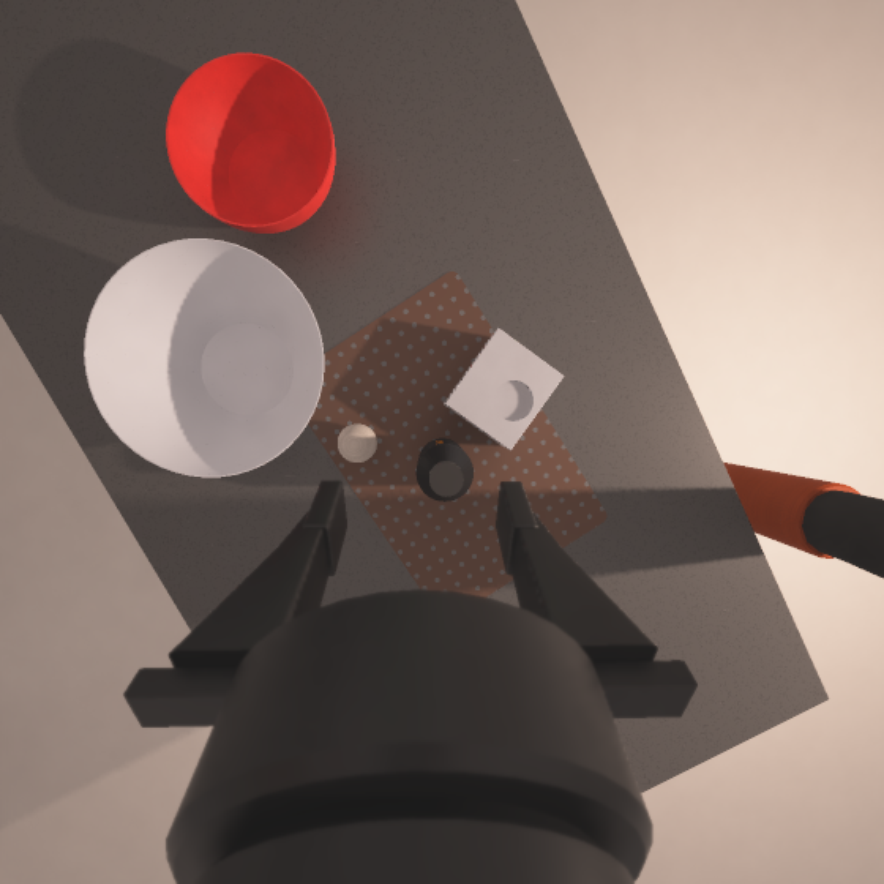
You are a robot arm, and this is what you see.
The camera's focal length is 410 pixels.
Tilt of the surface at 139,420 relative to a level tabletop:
60°
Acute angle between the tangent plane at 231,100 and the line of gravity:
28°
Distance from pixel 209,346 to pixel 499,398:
33 cm
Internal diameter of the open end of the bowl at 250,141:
15 cm
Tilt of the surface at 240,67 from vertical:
8°
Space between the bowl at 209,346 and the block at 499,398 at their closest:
12 cm
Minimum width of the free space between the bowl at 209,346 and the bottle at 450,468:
11 cm
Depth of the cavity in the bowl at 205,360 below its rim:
9 cm
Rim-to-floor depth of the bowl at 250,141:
6 cm
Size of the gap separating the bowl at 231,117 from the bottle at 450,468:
26 cm
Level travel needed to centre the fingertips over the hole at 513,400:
10 cm
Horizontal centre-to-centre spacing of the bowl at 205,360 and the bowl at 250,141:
21 cm
